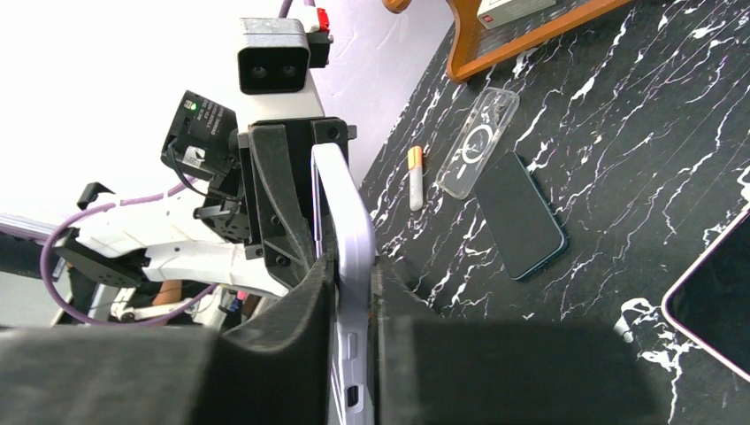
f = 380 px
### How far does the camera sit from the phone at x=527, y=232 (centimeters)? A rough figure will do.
Estimated at 39 centimeters.

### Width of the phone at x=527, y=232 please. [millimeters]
I'd say 71 millimeters.

